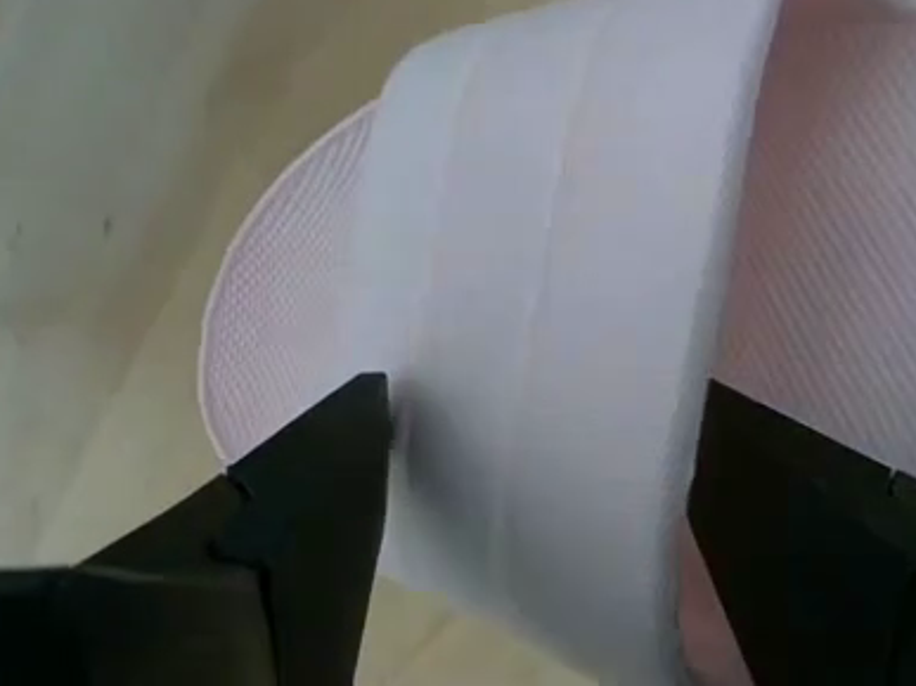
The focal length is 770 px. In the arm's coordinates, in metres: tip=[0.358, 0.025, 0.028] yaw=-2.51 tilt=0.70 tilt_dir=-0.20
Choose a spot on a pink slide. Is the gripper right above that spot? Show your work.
Pink slide: at (640, 308)
Spot straight below the gripper: (524, 401)
Gap right in the image ≈ 0.022 m
Gap up in the image ≈ 0.011 m
Image right, in the arm's axes = (cos(yaw), sin(yaw)) = (cos(-2.51), sin(-2.51)) = (-0.807, -0.590)
Image up, in the arm's axes = (-sin(yaw), cos(yaw)) = (0.590, -0.807)
Move = gap right · image right + gap up · image up = 0.022 · (-0.807, -0.590) + 0.011 · (0.590, -0.807) = (-0.011, -0.022) m
New position = tip + move = (0.358, 0.025) + (-0.011, -0.022) = (0.347, 0.003) m
Distance to move = √((-0.011)² + (-0.022)²) = 0.025 m
Lined up (within 0.02 m)? 0.025 ≥ 0.02, so no
